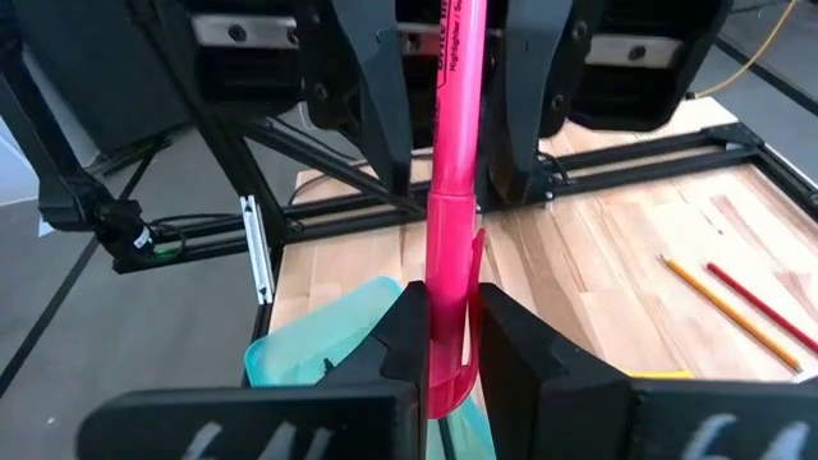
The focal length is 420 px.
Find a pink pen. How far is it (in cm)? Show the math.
Position in the image: (453, 244)
Endpoints: (429, 208), (475, 209)
Size in the image = √((475 − 429)² + (209 − 208)²) = 46 px
Real size ≈ 1.1 cm
Distance = focal length × real size / size in the image = 420 × 1.1 / 46 = 10.0 cm
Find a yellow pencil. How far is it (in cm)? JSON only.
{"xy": [787, 358], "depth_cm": 41.9}
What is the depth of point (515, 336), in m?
0.075
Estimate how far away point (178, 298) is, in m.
1.825
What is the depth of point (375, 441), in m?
0.035
